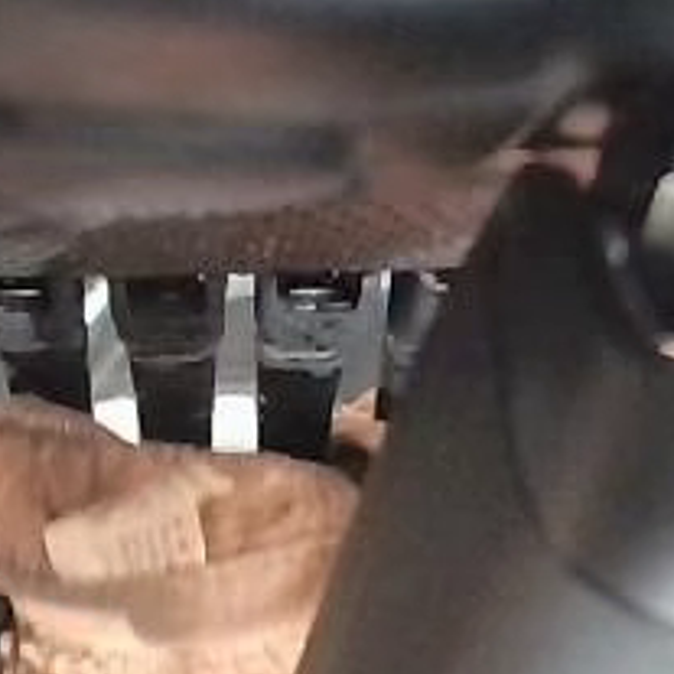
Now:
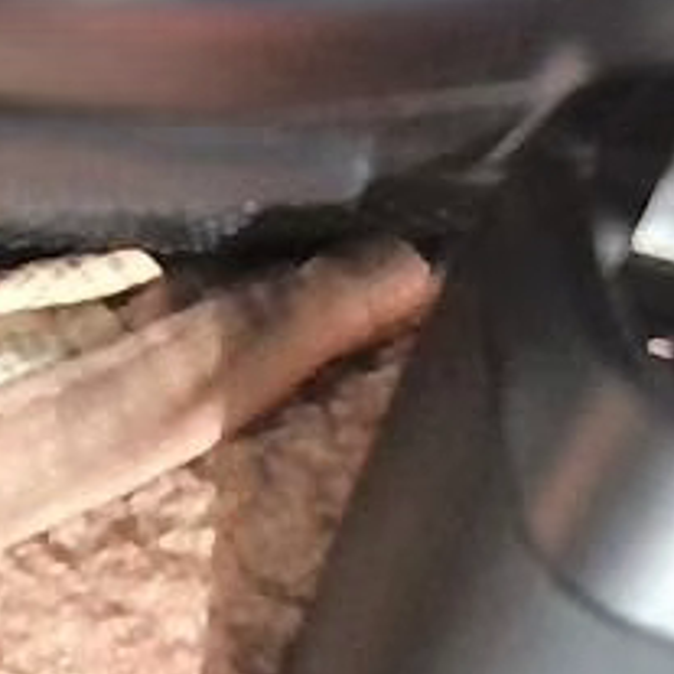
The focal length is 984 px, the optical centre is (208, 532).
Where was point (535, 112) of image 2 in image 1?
on the gripper
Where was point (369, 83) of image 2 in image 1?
on the gripper
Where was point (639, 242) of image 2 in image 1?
moved
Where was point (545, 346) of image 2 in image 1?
on the gripper
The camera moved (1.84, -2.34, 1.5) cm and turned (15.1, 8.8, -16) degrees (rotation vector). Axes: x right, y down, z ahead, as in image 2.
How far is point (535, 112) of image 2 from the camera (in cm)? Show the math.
In image 1: it moves with the camera, so can't triangulate
Depth ≈ 5.4 cm
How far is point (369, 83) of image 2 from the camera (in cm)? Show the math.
In image 1: it moves with the camera, so can't triangulate
Depth ≈ 5.2 cm
